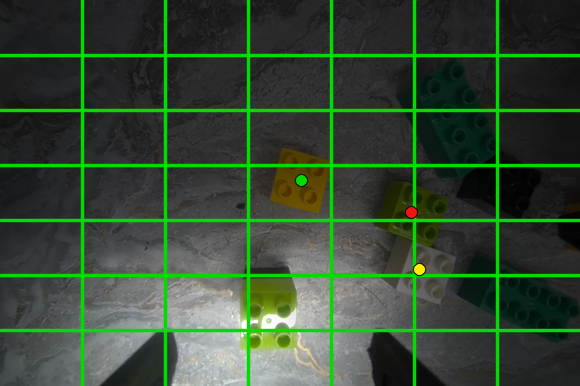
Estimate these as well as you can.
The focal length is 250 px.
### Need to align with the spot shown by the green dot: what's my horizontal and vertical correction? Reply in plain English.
Jog 1.7 cm to the right and 3.4 cm up.

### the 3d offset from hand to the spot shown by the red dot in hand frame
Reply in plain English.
8.8 cm to the right, 1.5 cm up and 7.7 cm forward in the hand's frame.

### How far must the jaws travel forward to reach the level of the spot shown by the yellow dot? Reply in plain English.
6.4 cm from the fingertips.

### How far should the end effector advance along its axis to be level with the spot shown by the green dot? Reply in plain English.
8.0 cm in the pointing direction.

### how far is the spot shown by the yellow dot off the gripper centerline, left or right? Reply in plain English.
Approximately 9.5 cm to the right.

